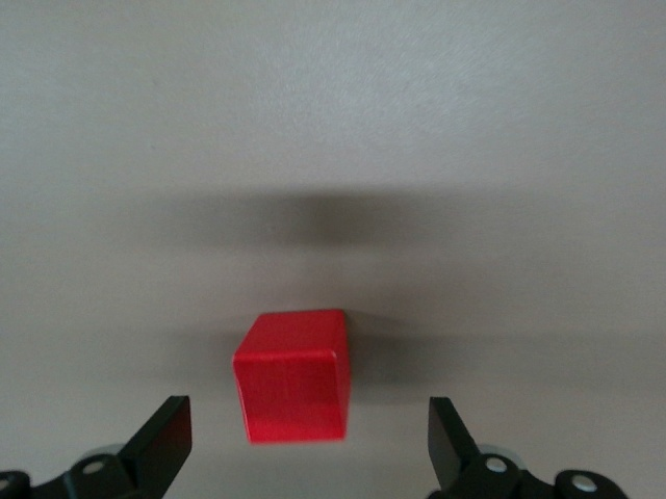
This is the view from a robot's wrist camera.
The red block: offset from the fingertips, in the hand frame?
9mm to the left; 4mm up; 21mm forward
